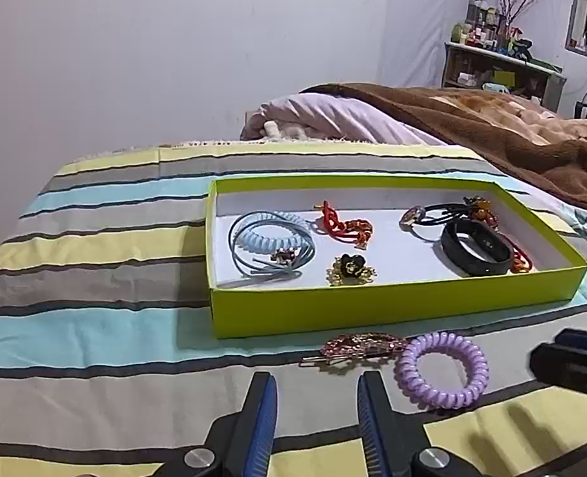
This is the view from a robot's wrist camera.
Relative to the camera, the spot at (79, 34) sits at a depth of 966 mm.
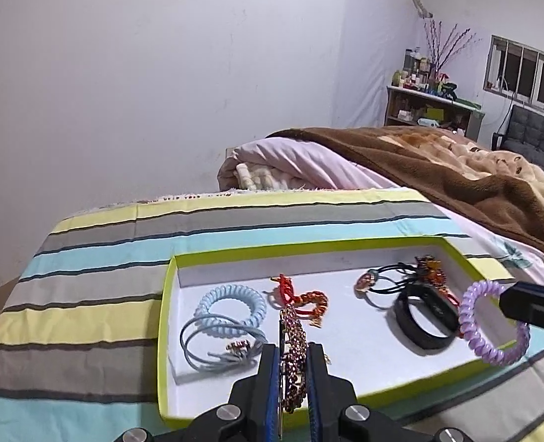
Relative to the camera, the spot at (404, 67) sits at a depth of 2249 mm.
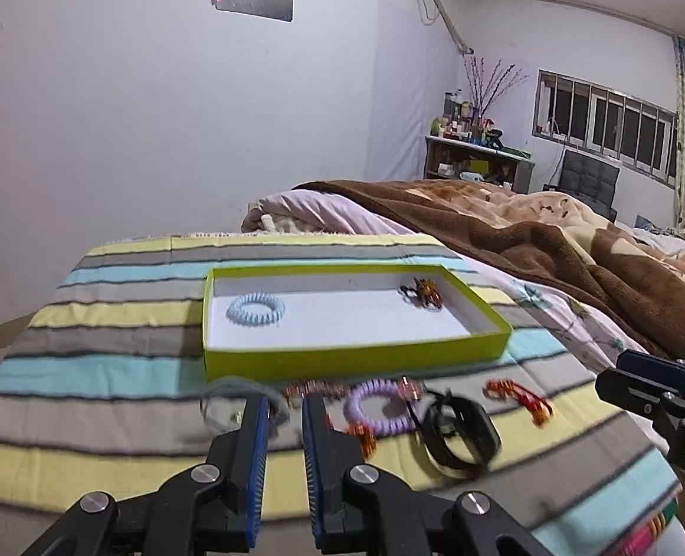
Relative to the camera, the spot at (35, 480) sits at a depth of 135 mm.
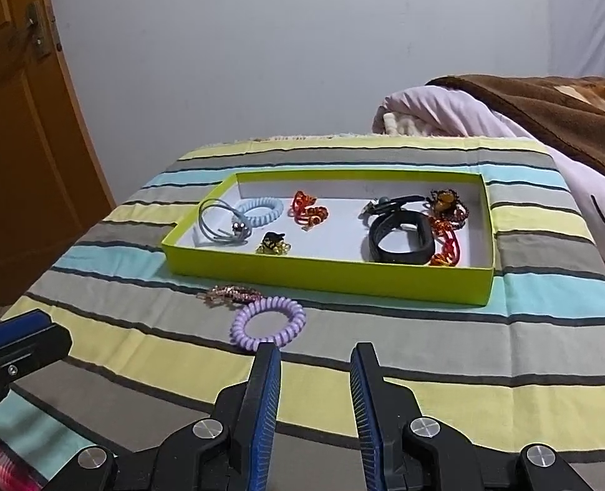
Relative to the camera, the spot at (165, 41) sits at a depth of 1198 mm.
